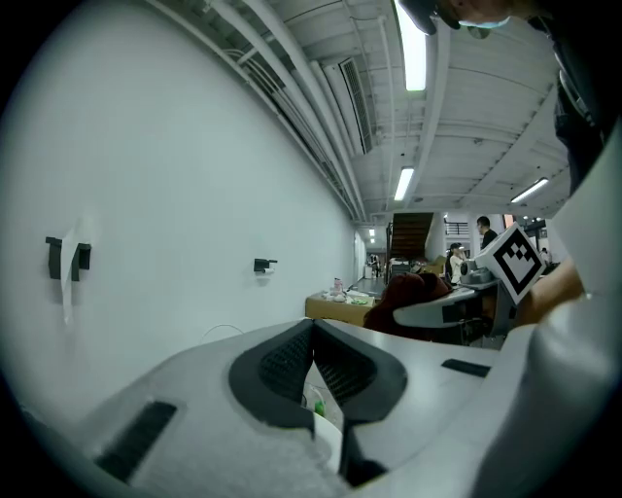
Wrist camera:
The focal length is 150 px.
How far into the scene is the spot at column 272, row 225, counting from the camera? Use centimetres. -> ~126.6 cm
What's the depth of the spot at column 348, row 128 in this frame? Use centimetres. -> ~144.1 cm
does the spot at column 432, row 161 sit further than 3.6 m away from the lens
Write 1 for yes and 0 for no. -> 0
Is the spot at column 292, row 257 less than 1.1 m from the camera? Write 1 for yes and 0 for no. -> 0
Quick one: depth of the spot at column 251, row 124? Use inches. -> ~36.9 in
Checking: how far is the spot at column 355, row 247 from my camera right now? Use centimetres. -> ~476.5 cm
